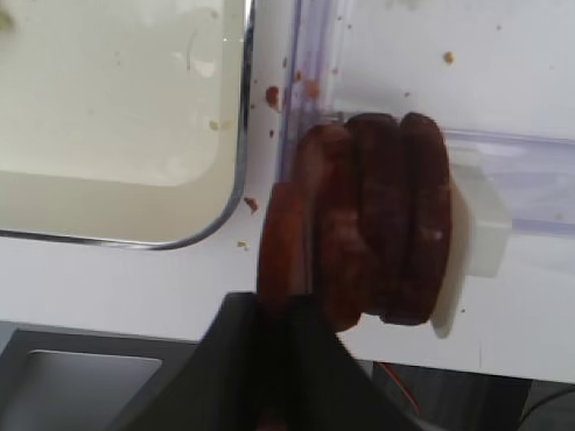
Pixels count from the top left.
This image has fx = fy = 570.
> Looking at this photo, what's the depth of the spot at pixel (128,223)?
Its depth is about 7 inches.
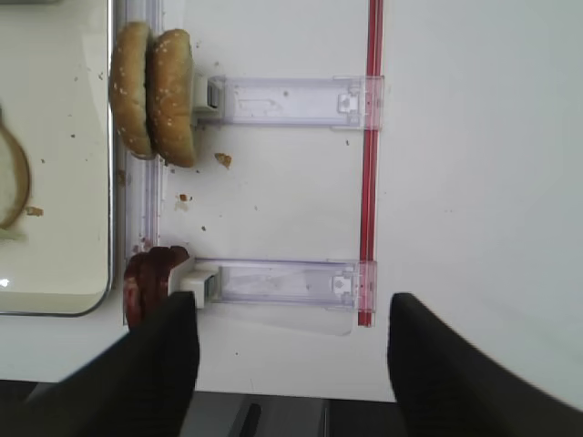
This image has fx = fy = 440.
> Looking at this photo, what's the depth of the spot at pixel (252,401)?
Its depth is about 16 inches.
